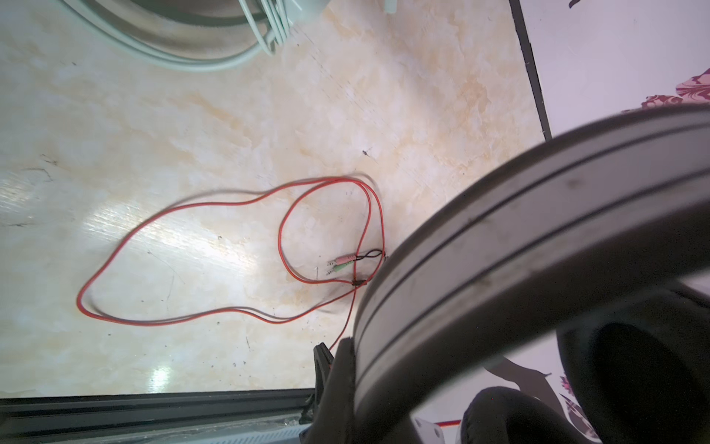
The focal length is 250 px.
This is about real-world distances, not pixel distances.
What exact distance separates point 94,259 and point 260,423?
0.40 metres

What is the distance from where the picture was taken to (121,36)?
0.19 meters

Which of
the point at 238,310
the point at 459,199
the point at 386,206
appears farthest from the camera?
the point at 386,206

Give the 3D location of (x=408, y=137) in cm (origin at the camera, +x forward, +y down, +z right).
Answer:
(36.9, -10.2, 7.3)

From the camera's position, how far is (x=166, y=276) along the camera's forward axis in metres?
0.28

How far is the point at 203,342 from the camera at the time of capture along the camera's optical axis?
0.34m

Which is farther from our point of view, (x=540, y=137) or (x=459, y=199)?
(x=540, y=137)

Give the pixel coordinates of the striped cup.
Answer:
(538,230)

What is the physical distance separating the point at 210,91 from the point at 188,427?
46.1 cm

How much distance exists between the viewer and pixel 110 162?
21.7 cm

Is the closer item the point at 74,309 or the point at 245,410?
the point at 74,309

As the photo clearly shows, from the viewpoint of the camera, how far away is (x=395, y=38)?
0.979 ft

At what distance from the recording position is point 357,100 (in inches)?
12.06

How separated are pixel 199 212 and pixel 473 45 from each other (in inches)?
16.45

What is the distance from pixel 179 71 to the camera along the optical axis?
215mm

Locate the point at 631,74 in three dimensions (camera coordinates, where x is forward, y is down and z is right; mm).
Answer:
(399, -205, 439)

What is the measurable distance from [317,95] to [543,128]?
0.56m

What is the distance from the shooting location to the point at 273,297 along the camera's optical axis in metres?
0.37
